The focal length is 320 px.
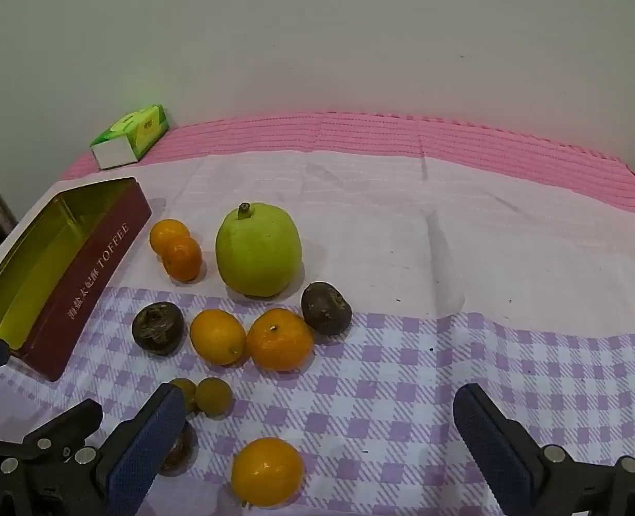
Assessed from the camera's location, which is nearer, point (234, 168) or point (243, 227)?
point (243, 227)

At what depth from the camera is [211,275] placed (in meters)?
0.26

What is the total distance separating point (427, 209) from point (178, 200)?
0.28 m

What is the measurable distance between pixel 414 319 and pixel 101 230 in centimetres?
29.0

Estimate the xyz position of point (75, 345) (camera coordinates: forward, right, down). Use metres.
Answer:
(0.218, -0.218, 0.071)

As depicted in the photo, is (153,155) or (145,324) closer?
(145,324)

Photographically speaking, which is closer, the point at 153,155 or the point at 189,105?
the point at 153,155

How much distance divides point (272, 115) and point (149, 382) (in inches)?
17.92

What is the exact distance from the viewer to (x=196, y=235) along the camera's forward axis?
0.30m

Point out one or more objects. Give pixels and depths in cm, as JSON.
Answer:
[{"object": "green pear", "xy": [258, 249], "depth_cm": 20.8}]

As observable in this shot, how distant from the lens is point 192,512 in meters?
0.13

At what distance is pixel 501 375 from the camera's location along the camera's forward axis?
171mm

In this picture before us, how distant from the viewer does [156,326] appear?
20.1 cm

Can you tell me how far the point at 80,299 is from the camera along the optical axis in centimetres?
22.8

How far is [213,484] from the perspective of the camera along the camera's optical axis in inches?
5.69

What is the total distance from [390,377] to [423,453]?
0.174 ft

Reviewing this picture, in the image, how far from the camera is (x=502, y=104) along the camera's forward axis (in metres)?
0.42

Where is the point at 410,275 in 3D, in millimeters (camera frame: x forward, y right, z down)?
(244, 73, 13)
